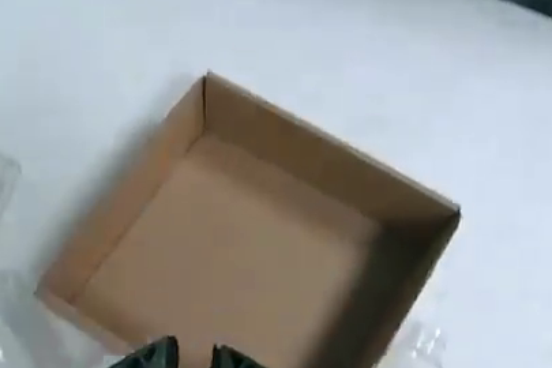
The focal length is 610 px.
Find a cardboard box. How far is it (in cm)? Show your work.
Location: (254, 235)
Edges: (120, 181), (388, 342)
Size in pixels = √((388 − 120)² + (342 − 181)²) = 313 px
Physical size ≈ 16.9 cm
Distance = focal length × physical size ÷ size in pixels = 610 × 16.9 ÷ 313 = 32.9 cm
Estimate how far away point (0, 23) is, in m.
0.423
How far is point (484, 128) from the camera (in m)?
0.391
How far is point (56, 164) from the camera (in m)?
0.383
